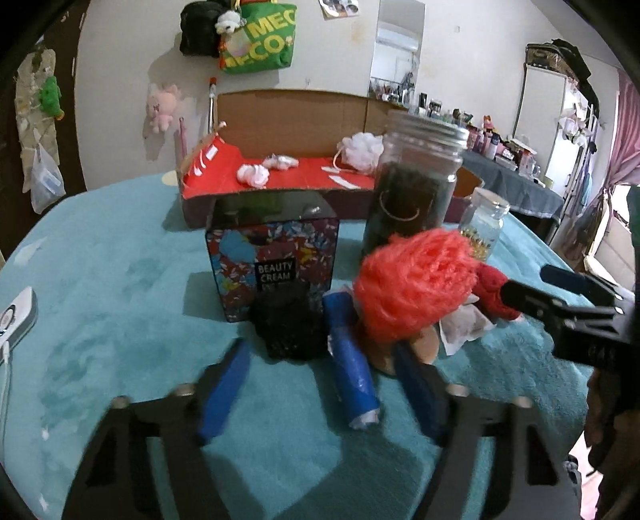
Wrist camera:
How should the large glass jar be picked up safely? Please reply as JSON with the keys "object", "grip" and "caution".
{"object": "large glass jar", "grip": "hold it firmly but gently around the body and keep it upright", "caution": "glass can break, so avoid squeezing hard or knocking it against nearby items"}
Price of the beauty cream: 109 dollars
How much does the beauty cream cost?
109 dollars
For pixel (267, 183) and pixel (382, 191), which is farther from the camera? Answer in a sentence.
Pixel (267, 183) is the farther one.
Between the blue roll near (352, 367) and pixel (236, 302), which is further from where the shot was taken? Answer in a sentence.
Pixel (236, 302) is more distant.
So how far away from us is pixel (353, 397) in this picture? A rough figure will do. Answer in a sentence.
Its depth is about 10cm.
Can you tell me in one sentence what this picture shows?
A gripper reaches toward a cloth-covered table holding a patterned box, a blue tube, a fluffy coral-red bundle, glass jars and an open cardboard box, with a cluttered room behind.
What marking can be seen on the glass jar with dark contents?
It has a simple curved smile on its front.
